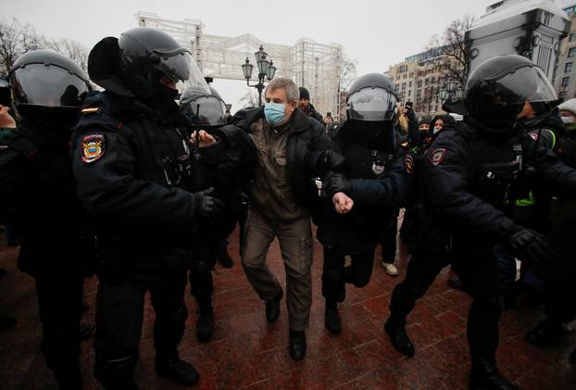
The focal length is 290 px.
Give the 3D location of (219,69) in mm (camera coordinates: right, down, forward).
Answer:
(-6210, -11491, 26578)

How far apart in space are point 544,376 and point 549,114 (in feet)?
7.12

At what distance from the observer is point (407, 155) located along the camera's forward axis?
2.33m

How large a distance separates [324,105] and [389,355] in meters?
29.4

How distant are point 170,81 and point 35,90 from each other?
814 mm

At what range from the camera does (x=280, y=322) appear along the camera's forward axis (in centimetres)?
283

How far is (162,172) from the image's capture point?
1616 mm

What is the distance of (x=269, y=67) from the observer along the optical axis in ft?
32.6

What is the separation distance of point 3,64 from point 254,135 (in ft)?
77.4

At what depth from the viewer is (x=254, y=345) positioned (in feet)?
8.31

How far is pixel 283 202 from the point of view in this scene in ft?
7.91

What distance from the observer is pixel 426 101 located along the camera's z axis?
35.2 meters

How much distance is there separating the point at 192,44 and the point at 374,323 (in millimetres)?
27705

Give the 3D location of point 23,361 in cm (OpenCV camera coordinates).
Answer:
(-212, 134, 234)

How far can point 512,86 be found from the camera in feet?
6.17

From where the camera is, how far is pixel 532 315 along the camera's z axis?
2980mm

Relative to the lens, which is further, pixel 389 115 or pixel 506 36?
pixel 506 36

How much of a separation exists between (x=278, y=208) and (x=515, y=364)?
2282 mm

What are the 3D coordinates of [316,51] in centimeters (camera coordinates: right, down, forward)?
(279, -1417, 2875)

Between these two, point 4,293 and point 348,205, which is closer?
point 348,205

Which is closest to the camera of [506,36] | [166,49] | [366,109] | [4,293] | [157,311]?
[166,49]

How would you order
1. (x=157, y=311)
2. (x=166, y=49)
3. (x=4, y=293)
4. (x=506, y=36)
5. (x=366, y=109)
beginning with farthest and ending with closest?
(x=506, y=36), (x=4, y=293), (x=366, y=109), (x=157, y=311), (x=166, y=49)

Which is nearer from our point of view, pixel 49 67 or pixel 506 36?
pixel 49 67
